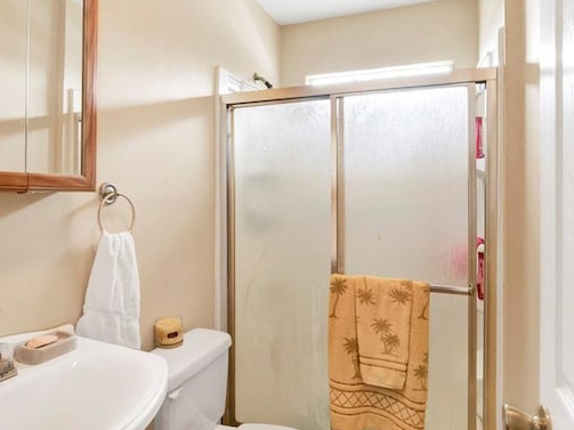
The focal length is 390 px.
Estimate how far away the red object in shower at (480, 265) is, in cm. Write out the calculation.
Edge pixels: (480, 237), (480, 300)
True span ≈ 25.9 cm
Span in pixels = 300 − 237 = 63 px
Depth = focal length × true span / span in pixels = 390 × 25.9 / 63 = 160.3 cm
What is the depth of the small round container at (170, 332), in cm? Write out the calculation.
Edge pixels: (168, 317), (168, 347)
True span ≈ 12.1 cm
Span in pixels = 347 − 317 = 30 px
Depth = focal length × true span / span in pixels = 390 × 12.1 / 30 = 157.3 cm
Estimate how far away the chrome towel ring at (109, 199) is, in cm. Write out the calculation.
Edge pixels: (102, 183), (102, 232)
True span ≈ 16.8 cm
Span in pixels = 232 − 183 = 49 px
Depth = focal length × true span / span in pixels = 390 × 16.8 / 49 = 133.7 cm
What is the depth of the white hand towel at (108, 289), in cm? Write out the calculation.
Edge pixels: (130, 232), (104, 342)
True span ≈ 35.9 cm
Span in pixels = √((130 − 104)² + (342 − 232)²) = 113 px
Depth = focal length × true span / span in pixels = 390 × 35.9 / 113 = 123.9 cm
